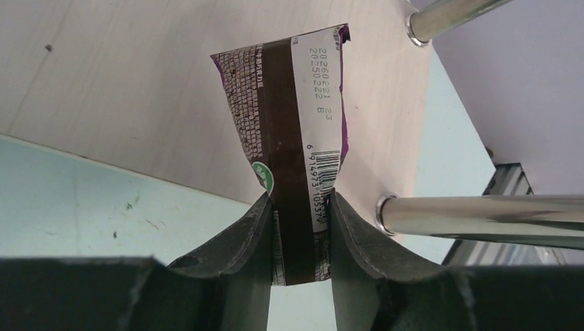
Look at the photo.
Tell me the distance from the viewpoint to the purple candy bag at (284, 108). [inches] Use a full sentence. The purple candy bag at (284, 108) is at a depth of 4.9 inches.
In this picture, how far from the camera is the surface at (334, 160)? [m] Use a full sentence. The depth of the surface at (334, 160) is 0.127 metres.
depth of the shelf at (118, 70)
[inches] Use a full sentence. Seen from the camera, the shelf at (118, 70) lies at a depth of 6.1 inches.
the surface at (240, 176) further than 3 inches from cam yes
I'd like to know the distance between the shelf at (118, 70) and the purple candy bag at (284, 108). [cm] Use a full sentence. Measured in 3D, the distance from the shelf at (118, 70) to the purple candy bag at (284, 108) is 8.7 centimetres.
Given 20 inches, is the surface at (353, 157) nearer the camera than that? yes
